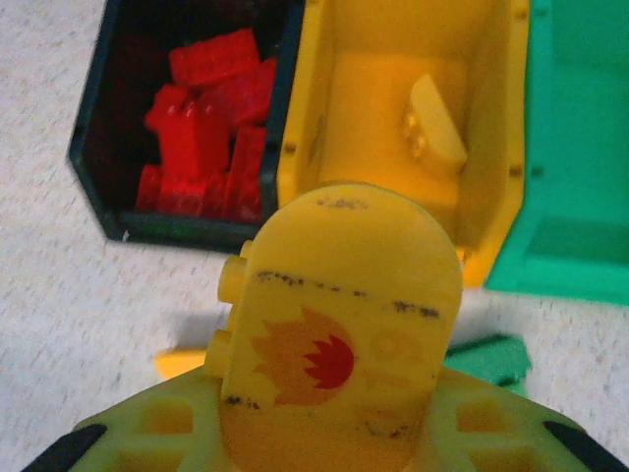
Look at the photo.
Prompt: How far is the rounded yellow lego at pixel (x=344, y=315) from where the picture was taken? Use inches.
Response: 3

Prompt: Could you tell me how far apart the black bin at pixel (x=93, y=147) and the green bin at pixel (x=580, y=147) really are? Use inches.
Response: 12

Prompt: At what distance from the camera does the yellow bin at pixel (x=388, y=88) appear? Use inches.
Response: 11

